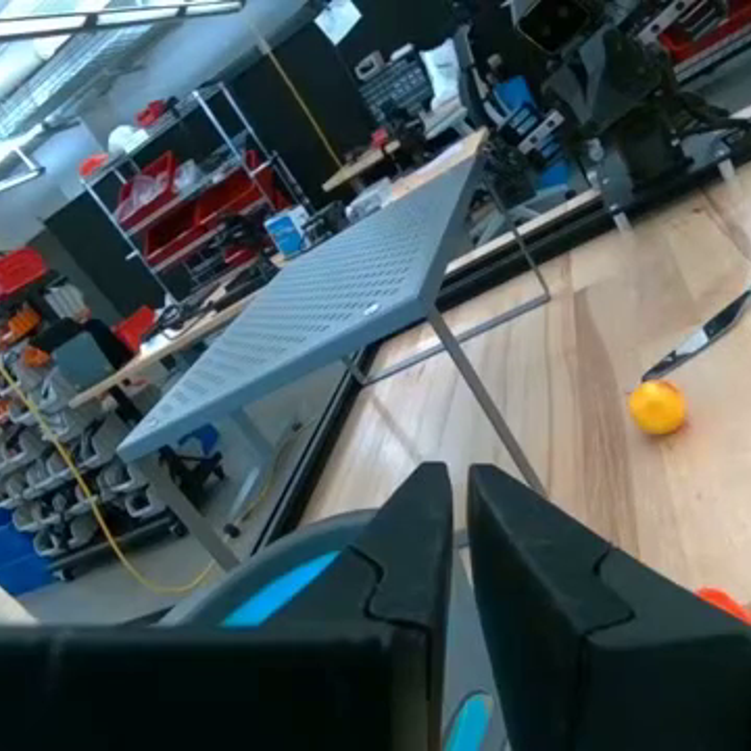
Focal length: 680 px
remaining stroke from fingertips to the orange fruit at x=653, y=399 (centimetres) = 25.9
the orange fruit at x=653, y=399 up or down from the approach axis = down
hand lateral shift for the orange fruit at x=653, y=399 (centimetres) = 13.3 to the right
